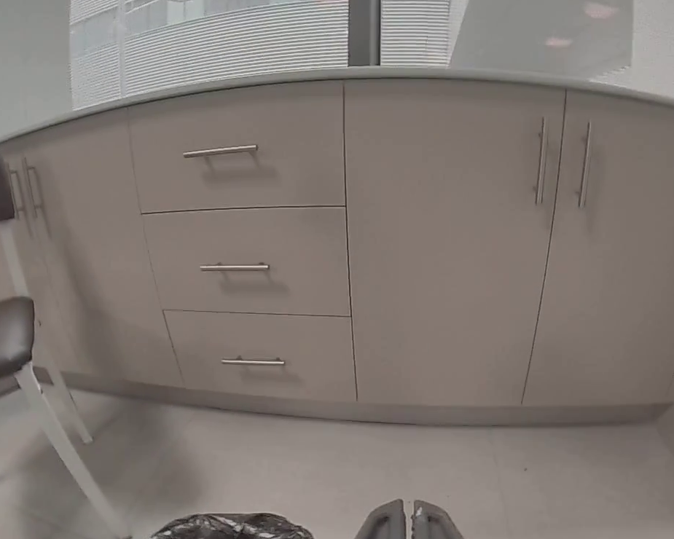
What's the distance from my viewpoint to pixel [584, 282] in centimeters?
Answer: Estimated at 62.8cm.
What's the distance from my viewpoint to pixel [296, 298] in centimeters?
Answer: Estimated at 77.6cm.
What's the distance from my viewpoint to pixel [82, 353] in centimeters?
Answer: Estimated at 98.6cm.
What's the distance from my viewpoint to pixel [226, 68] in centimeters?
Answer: Estimated at 112.8cm.
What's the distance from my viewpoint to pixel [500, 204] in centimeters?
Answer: Estimated at 62.2cm.
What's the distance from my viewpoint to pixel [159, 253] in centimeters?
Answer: Estimated at 80.9cm.
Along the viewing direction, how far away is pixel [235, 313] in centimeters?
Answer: Depth: 82.1cm.
